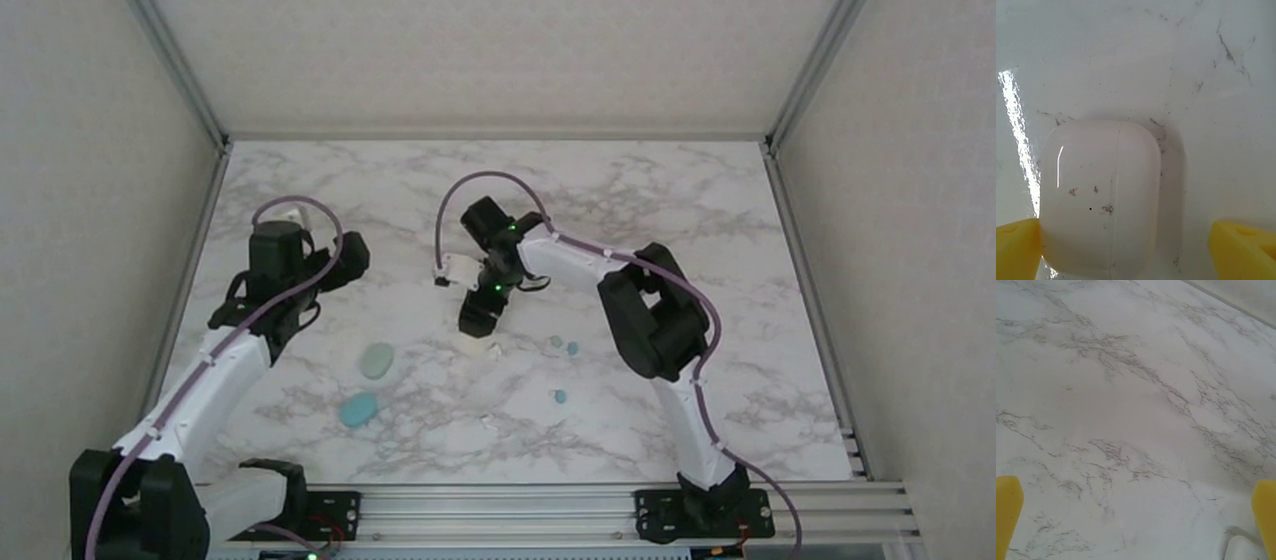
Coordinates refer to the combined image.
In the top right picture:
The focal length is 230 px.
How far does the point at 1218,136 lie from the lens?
0.093 m

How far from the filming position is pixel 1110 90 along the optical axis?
9.6cm

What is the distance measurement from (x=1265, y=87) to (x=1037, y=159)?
3.88 inches

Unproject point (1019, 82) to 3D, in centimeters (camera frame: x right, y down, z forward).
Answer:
(-5.1, -2.5, 9.8)

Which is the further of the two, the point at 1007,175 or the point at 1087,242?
the point at 1007,175

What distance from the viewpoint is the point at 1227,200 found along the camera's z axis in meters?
0.094

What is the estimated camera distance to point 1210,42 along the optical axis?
92 mm

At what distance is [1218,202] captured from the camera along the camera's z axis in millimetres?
94

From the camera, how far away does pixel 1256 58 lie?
9.1 cm

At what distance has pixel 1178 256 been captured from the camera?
96 millimetres

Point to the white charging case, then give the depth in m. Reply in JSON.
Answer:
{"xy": [1100, 195], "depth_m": 0.076}

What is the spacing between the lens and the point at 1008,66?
9.8cm

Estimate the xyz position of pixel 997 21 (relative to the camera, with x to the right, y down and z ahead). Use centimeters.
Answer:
(-6.0, -5.2, 9.8)

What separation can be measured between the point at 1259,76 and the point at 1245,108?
0.045 ft

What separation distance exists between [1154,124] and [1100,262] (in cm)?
5.5

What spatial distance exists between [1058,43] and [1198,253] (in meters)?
0.106
